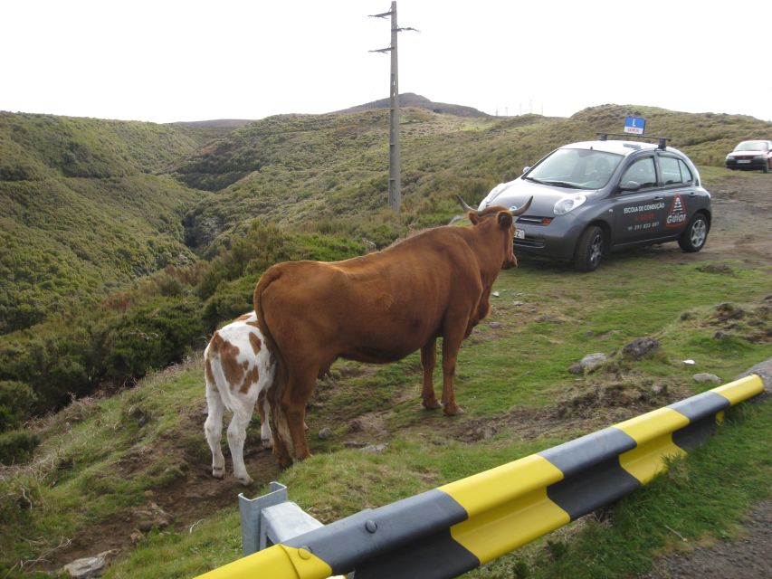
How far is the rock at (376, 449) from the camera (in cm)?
566.4
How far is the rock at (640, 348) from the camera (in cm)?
668.4
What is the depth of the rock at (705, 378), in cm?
586.3
